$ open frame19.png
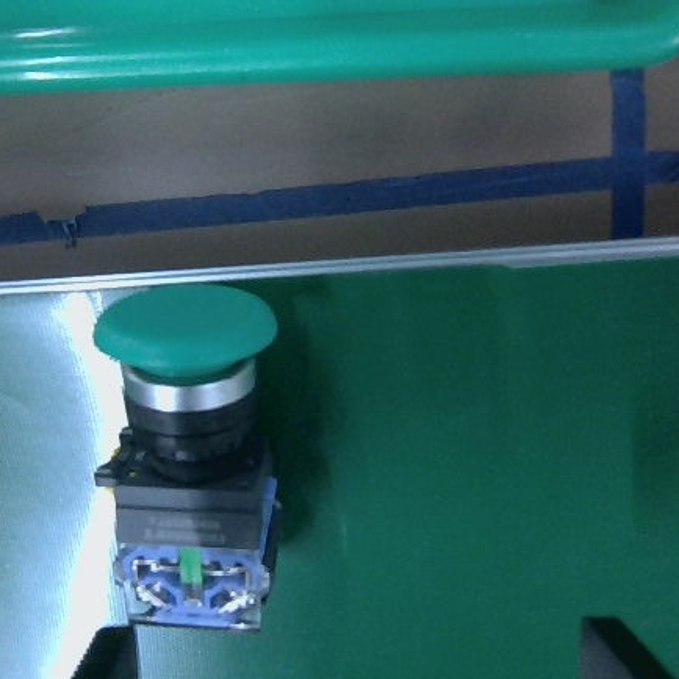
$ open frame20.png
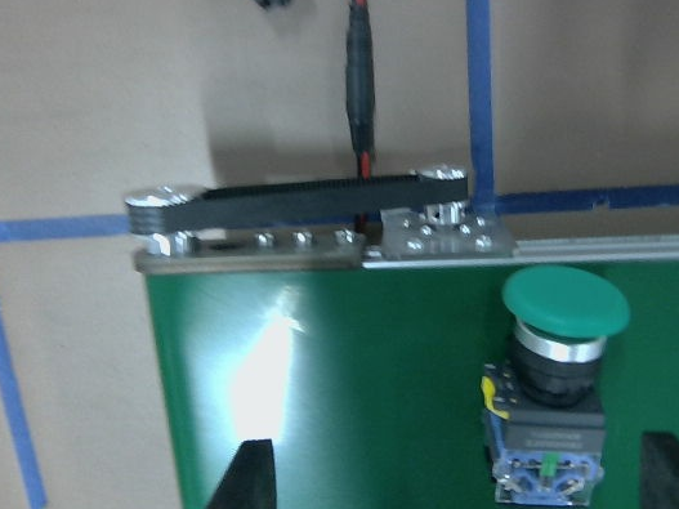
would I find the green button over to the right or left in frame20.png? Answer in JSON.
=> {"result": "right"}
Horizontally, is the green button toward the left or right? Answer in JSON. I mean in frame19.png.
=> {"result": "left"}
